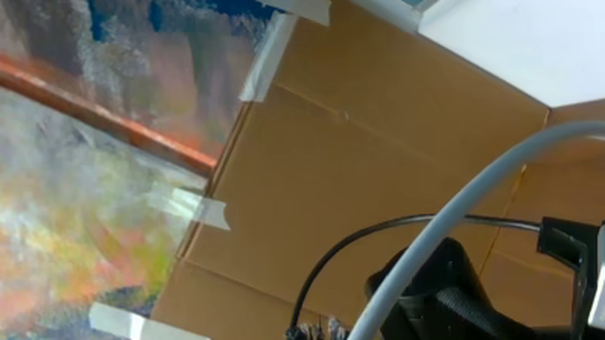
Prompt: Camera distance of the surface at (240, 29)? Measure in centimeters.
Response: 96.6

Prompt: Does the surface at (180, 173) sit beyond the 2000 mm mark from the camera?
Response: No

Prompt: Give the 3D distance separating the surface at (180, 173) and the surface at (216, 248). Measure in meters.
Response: 0.160

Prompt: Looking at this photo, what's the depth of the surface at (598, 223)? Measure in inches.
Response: 32.0

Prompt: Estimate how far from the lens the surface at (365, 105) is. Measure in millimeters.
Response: 1009

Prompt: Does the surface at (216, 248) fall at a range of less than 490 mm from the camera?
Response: No

